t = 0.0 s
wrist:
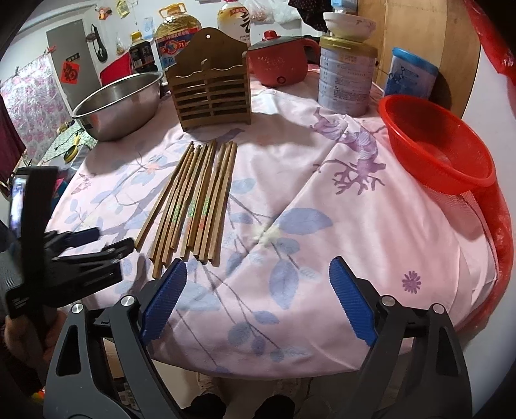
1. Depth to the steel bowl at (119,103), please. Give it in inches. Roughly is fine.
12 inches
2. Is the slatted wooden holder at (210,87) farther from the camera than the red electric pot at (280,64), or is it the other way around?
the red electric pot
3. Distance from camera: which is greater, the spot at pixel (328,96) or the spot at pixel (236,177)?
the spot at pixel (328,96)
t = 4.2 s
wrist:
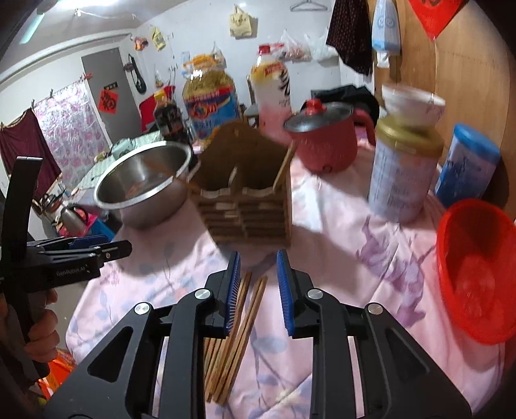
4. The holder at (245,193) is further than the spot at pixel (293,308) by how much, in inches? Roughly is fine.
8 inches
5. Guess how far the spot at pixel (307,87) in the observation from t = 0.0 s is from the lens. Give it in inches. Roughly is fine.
18 inches
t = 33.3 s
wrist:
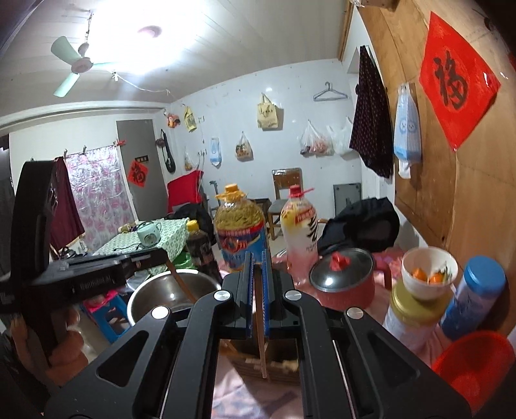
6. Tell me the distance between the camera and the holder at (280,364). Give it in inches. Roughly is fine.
10 inches
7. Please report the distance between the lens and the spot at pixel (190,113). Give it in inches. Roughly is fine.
104 inches
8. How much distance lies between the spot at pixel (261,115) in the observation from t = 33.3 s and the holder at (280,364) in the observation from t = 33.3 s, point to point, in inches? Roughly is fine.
95 inches
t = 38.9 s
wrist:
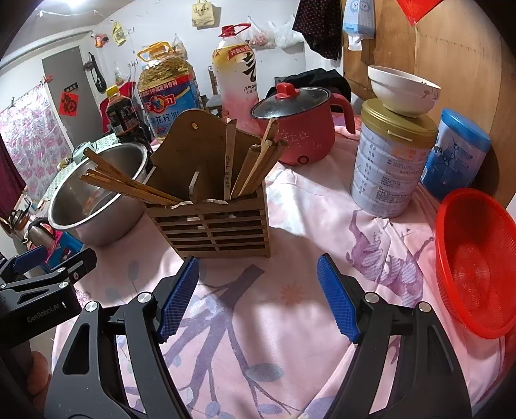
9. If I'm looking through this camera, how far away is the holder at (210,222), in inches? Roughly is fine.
9 inches
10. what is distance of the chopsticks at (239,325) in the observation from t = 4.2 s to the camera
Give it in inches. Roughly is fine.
10 inches
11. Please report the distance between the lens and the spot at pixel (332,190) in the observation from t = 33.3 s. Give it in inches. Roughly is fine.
97 inches
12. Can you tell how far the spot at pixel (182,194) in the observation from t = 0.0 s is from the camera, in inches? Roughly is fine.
10 inches
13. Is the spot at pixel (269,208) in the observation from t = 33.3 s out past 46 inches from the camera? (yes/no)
yes
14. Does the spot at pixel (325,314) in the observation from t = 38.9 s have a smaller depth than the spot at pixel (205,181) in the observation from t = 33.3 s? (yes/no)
yes
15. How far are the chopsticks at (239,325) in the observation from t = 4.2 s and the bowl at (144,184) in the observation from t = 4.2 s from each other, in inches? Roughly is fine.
19 inches
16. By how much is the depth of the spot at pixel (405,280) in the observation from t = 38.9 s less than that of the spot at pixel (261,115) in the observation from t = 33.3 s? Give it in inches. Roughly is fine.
80 inches
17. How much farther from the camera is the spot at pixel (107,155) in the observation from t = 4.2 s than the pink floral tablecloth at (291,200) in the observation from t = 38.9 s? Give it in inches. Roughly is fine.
57 inches
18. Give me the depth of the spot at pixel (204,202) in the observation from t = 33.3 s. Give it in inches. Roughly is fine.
117 inches
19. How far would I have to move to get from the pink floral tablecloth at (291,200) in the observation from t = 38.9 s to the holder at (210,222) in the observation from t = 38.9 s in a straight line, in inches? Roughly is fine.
7 inches
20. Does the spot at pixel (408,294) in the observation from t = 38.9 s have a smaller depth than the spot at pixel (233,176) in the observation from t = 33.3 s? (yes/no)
yes
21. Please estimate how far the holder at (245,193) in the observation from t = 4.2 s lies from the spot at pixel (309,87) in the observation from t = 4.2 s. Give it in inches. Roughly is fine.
96 inches
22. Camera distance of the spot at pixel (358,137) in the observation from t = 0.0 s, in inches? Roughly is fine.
12 inches
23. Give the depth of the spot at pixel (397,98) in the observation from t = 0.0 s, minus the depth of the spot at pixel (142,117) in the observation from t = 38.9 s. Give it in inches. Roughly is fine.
-77 inches
